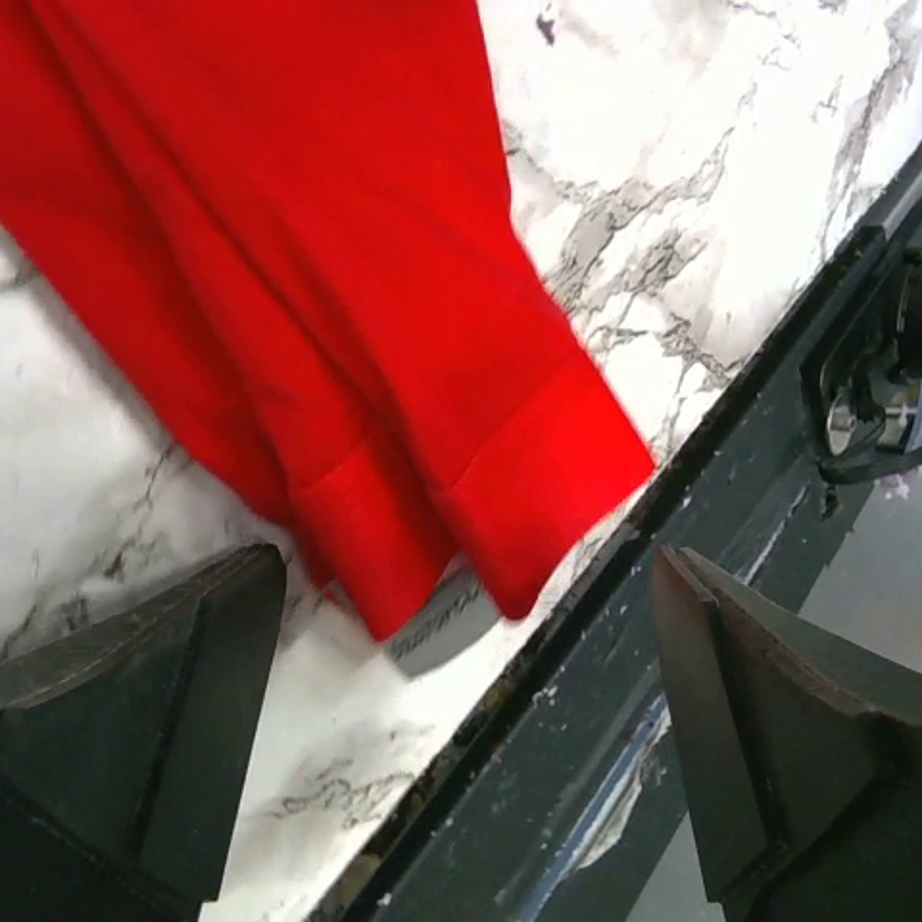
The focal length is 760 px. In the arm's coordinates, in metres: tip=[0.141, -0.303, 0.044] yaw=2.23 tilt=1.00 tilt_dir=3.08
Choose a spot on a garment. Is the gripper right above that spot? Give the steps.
Garment: at (258, 191)
Spot straight below the gripper: (457, 563)
Offset right in the picture ≈ -0.034 m
Offset up in the picture ≈ 0.068 m
Picture right, in the arm's axes = (cos(yaw), sin(yaw)) = (cos(2.23), sin(2.23)) = (-0.612, 0.790)
Picture up, in the arm's axes = (-sin(yaw), cos(yaw)) = (-0.790, -0.612)
Move = offset right × picture right + offset up × picture up = -0.034 × (-0.612, 0.790) + 0.068 × (-0.790, -0.612) = (-0.033, -0.068) m
Goal = tip + move = (0.141, -0.303) + (-0.033, -0.068) = (0.108, -0.371) m
Distance to move = √((-0.033)² + (-0.068)²) = 0.076 m
Lined up (within 0.02 m)? 0.076 ≥ 0.02, so no
